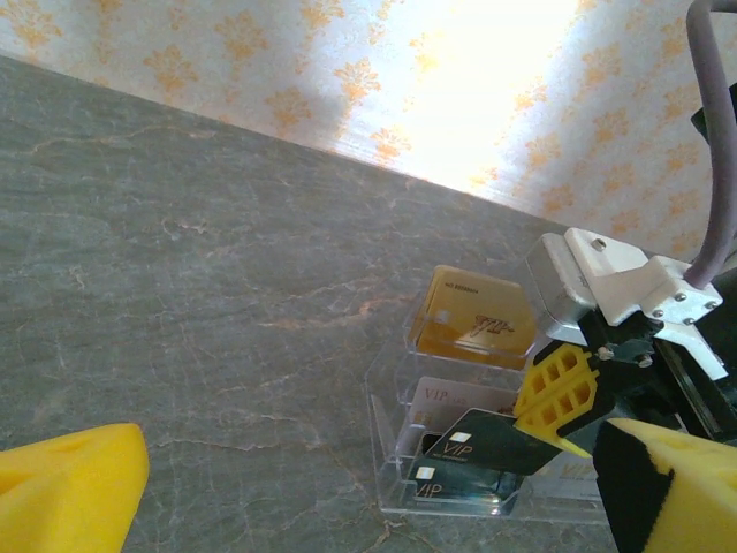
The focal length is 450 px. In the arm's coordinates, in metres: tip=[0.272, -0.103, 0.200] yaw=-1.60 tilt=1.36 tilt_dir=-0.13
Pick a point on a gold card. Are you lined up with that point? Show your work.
Gold card: pixel (475, 317)
Going straight down, the gripper lands: below the picture
Error right in the picture ≈ 0.114 m
Error up in the picture ≈ 0.166 m
Picture right, in the arm's axes = (cos(yaw), sin(yaw)) = (cos(-1.60), sin(-1.60)) = (-0.029, -1.000)
Picture up, in the arm's axes = (-sin(yaw), cos(yaw)) = (1.000, -0.029)
Move = error right · picture right + error up · picture up = 0.114 · (-0.029, -1.000) + 0.166 · (1.000, -0.029) = (0.163, -0.119) m
Goal = tip + move = (0.272, -0.103) + (0.163, -0.119) = (0.435, -0.222) m
Length of the move = √(0.163² + (-0.119)²) = 0.202 m
Lined up (within 0.02 m)? 0.202 ≥ 0.02, so no
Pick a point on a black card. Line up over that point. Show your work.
Black card: pixel (485, 440)
Going straight down, the gripper lands: below the picture
Error right in the picture ≈ 0.126 m
Error up in the picture ≈ 0.097 m
Picture right, in the arm's axes = (cos(yaw), sin(yaw)) = (cos(-1.60), sin(-1.60)) = (-0.029, -1.000)
Picture up, in the arm's axes = (-sin(yaw), cos(yaw)) = (1.000, -0.029)
Move = error right · picture right + error up · picture up = 0.126 · (-0.029, -1.000) + 0.097 · (1.000, -0.029) = (0.093, -0.129) m
Goal = tip + move = (0.272, -0.103) + (0.093, -0.129) = (0.365, -0.232) m
Length of the move = √(0.093² + (-0.129)²) = 0.159 m
Lined up to begin with (within 0.02 m)? 0.159 ≥ 0.02, so no
